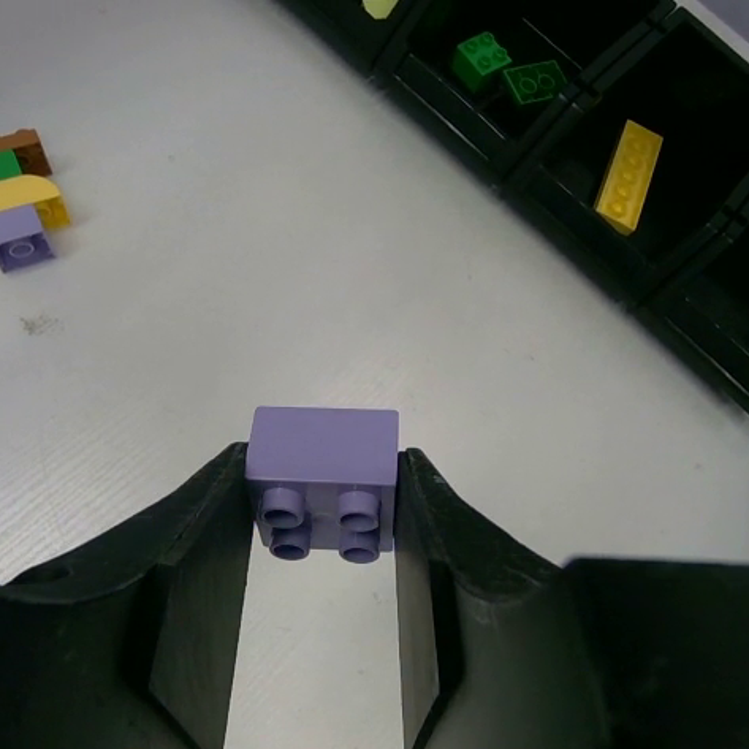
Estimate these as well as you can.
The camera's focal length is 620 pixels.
If a lamp at the camera lit two equally pale objects, which would get less light, the joined green brick located at [536, 83] or the lilac brick located at [322, 466]? Answer in JSON.

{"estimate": "the joined green brick"}

Trimming one side off the image so that the joined green brick located at [536, 83] stays in, which side goes, the right or left? Answer in JSON.

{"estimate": "left"}

Say someone nudges the yellow brick located at [631, 170] straight toward the middle of the picture. Would it slide left or right? Answer in JSON.

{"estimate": "left"}

To tow the joined green brick located at [536, 83] over to the lilac brick located at [322, 466], which way should the robot drag it, left or right? Answer in JSON.

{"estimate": "left"}

If the camera were centred on the lilac brick located at [322, 466] and should pan to centre the yellow brick located at [631, 170], which pan direction would be an error, left or right? Answer in JSON.

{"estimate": "left"}

Suppose you skip the yellow brick located at [631, 170] except when it is farther from the camera than the lilac brick located at [322, 466]. Do you skip the yellow brick located at [631, 170]? Answer in JSON.

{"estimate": "no"}

